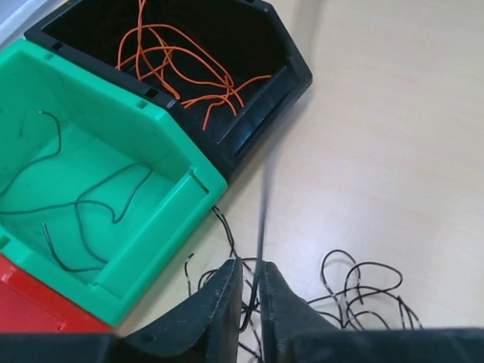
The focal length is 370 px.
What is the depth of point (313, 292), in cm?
25.6
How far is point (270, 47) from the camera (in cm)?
29.2
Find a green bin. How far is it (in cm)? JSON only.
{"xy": [110, 131], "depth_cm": 28.5}
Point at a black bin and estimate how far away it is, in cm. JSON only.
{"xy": [235, 26], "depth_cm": 29.6}
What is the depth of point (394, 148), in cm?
30.5
